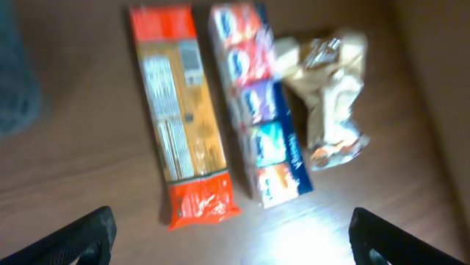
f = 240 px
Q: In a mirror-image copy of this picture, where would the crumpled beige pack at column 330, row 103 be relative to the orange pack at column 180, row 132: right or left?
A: left
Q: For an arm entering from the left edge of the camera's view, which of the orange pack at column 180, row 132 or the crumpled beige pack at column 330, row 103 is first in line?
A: the orange pack
